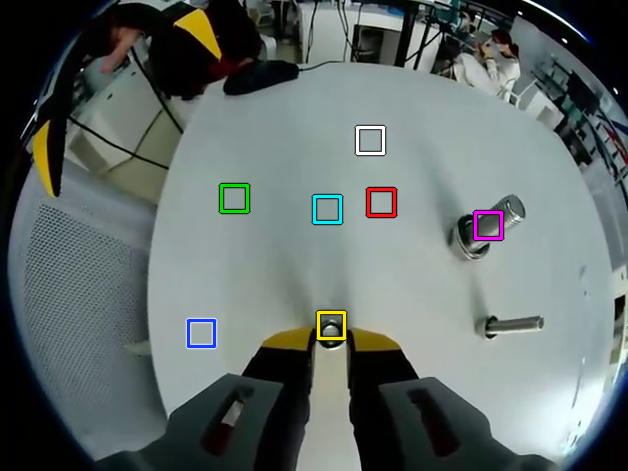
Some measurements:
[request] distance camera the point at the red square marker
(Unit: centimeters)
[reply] approximately 15.7 cm
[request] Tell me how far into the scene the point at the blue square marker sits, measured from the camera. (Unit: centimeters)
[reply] approximately 12.0 cm
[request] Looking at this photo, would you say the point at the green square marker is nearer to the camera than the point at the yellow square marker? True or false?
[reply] false
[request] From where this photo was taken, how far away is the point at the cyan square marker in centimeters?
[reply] approximately 15.4 cm
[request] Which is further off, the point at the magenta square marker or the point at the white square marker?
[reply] the point at the white square marker
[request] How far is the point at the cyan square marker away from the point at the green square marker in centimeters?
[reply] approximately 7.6 cm
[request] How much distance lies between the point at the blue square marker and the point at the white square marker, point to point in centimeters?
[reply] approximately 21.9 cm
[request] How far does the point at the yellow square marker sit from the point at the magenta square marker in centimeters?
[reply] approximately 12.1 cm
